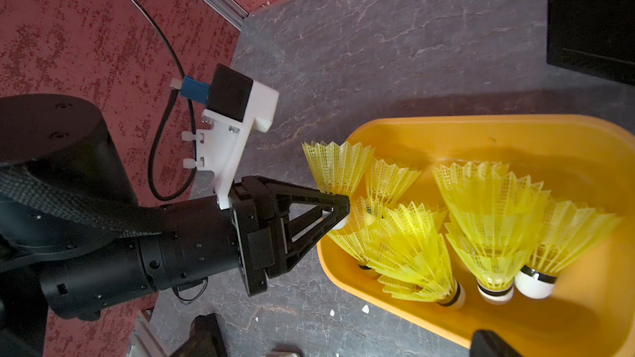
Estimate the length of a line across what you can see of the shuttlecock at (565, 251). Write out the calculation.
Real span ≈ 7.3 cm
Edges: (546, 296), (586, 205)
Apparent span = sqrt((586 - 546)^2 + (296 - 205)^2) = 99 px
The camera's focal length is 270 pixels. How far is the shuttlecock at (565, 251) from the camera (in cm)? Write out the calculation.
Depth = focal length * real span / apparent span = 270 * 7.3 / 99 = 19.9 cm
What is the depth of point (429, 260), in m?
0.212
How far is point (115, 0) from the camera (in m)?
0.531
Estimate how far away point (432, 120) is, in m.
0.245
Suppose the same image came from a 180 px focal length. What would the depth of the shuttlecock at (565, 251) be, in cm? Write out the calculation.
Depth = focal length * real span / apparent span = 180 * 7.3 / 99 = 13.3 cm
